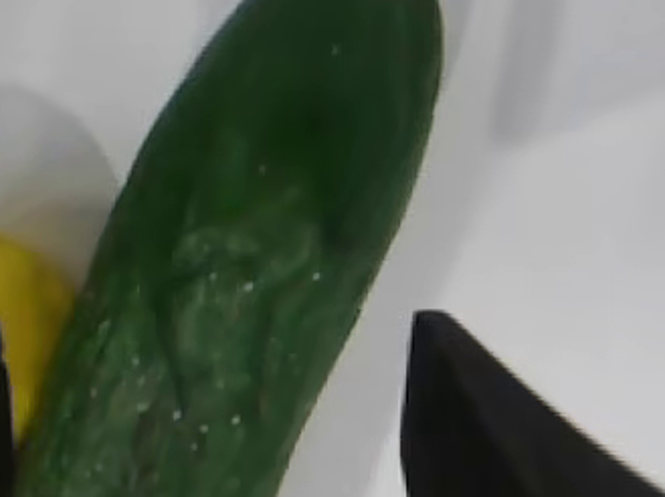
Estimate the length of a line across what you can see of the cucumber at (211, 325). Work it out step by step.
Actual size ≈ 4.4 cm
Edges: (87, 279), (329, 370)
Size in the image = √((329 - 87)² + (370 - 279)²) = 259 px
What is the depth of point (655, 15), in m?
0.156
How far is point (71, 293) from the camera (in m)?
0.198
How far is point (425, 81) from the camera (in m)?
0.153
